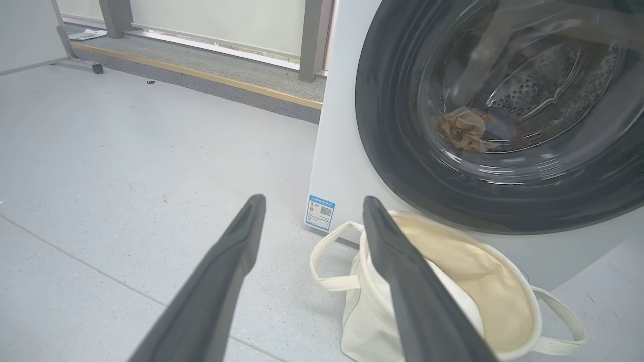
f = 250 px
Q: What is the distance between the camera and the clothes at (466, 130) in meters?
A: 0.517m.
Q: Which has the lower depth value, point (128, 182) or the washing machine at (341, 126)?
A: The washing machine at (341, 126).
Q: Estimate the true distance between the clothes at (466, 130) and the washing machine at (341, 126). [meters]
A: 0.266m.
Q: Determine whether point (319, 190) or point (295, 234) is closer to the camera.
A: Point (319, 190).
Q: Tell me how much more distant point (307, 233) is than point (537, 224). [meters]
A: 0.320m.
